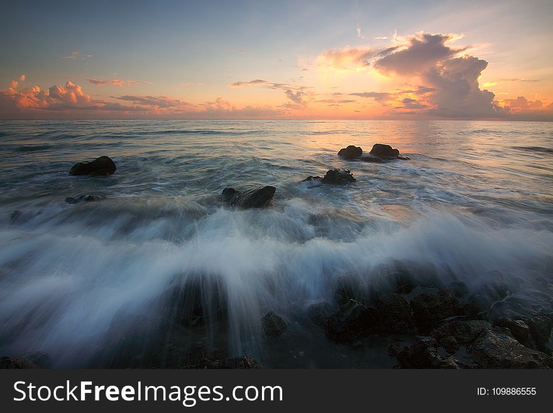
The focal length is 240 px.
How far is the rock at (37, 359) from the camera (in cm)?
342.2
